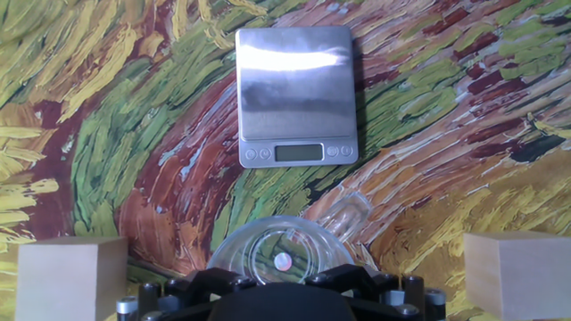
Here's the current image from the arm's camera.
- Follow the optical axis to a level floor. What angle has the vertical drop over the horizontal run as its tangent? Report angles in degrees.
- 85 degrees
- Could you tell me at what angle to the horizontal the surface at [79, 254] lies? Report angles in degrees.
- 0 degrees
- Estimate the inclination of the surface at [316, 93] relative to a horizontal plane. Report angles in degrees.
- 1 degree
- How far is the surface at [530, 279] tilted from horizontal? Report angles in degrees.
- 5 degrees
